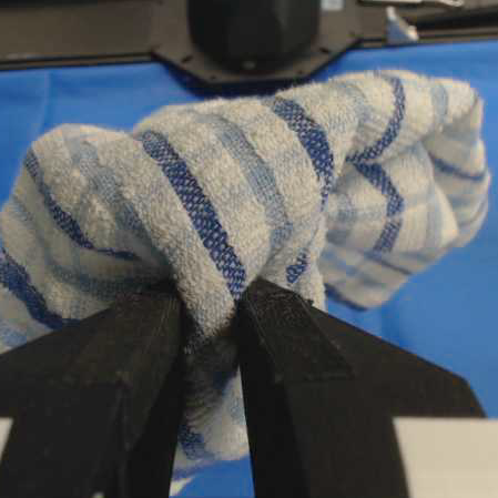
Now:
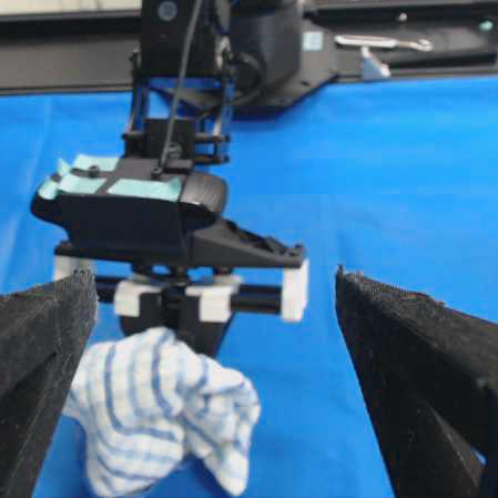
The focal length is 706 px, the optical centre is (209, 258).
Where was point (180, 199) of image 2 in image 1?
moved
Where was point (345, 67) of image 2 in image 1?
[368, 29]
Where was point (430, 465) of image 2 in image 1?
on the gripper
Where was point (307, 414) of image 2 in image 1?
hidden
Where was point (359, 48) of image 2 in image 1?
[384, 7]
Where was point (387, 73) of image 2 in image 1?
[415, 37]
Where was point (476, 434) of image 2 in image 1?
on the gripper
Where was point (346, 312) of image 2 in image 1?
on the gripper
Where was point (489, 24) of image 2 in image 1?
out of view
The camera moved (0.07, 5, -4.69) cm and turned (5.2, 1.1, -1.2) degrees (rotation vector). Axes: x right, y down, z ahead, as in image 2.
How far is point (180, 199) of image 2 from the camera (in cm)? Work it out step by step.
Same point in image 1: it moved, so can't triangulate
Depth ≈ 33.0 cm
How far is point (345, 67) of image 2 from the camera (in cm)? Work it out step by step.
Same point in image 1: (368, 29)
Lens distortion: small
With the camera's turn undone = (368, 29) rotated by (-5.2, -1.1, 1.2) degrees = (354, 102)
Shift in y = 102 - 67 = 35 px
Pixels from centre = 102 - 258 = -156 px
Depth = (focal length · move down - pixels from centre · move ahead) / shift = (706 · 5 - (-156) · (-4.69)) / 35 = (3530 - 731.64) / 35 = 2798.36 / 35 = 80.0 cm
